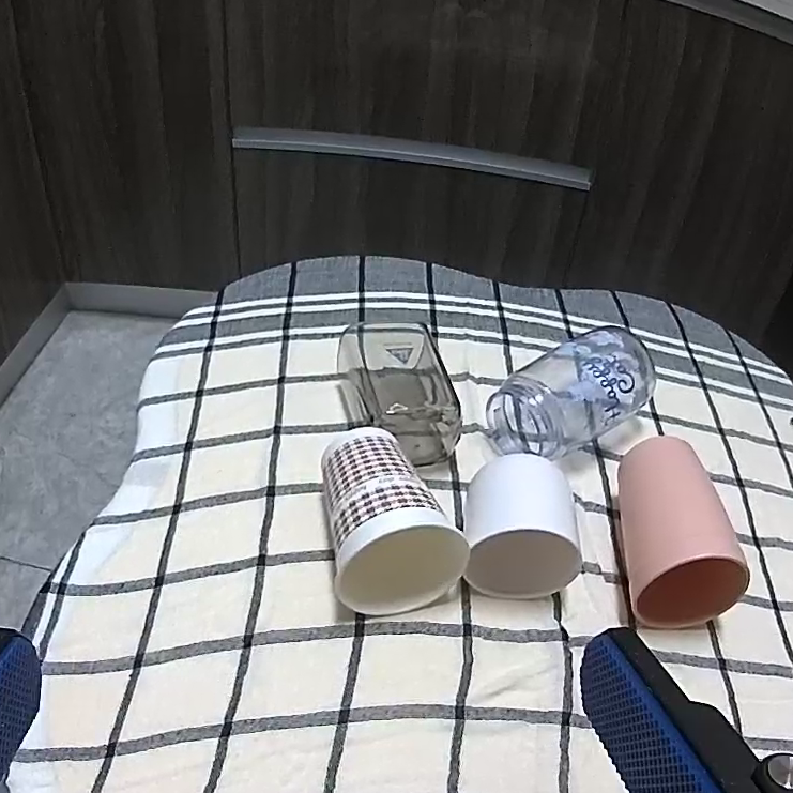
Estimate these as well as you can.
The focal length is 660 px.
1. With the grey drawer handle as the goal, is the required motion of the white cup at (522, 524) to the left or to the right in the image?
Left.
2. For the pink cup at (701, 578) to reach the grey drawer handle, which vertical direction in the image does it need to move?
Up.
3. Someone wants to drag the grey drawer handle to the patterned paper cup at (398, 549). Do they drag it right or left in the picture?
Right.
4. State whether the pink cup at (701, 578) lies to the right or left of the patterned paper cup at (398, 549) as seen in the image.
Right.
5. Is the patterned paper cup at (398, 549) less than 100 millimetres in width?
Yes.
